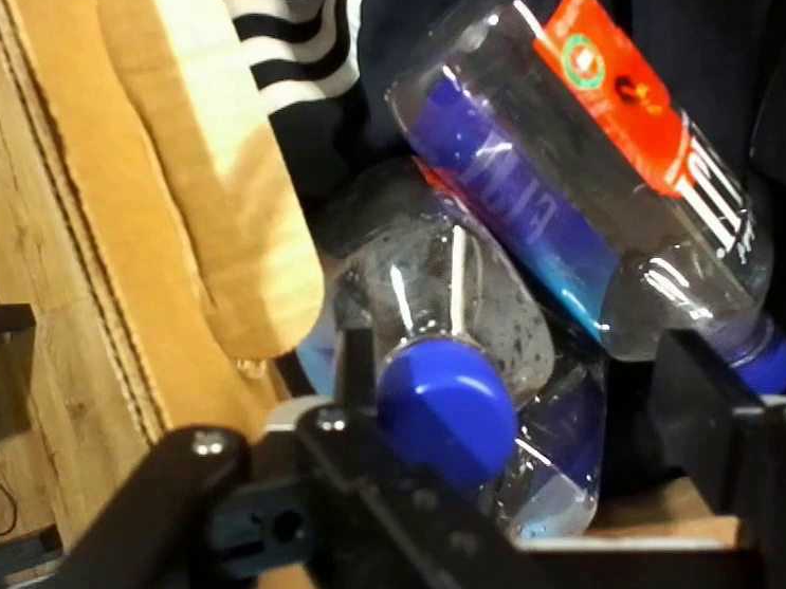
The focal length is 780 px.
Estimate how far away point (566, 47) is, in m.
0.22
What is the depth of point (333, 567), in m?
0.10
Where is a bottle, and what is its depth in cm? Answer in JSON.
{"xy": [543, 123], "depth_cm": 22.9}
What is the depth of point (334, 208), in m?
0.30
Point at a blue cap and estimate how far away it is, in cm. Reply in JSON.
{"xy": [444, 403], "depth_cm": 16.1}
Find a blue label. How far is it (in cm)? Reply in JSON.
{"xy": [525, 209], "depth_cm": 24.7}
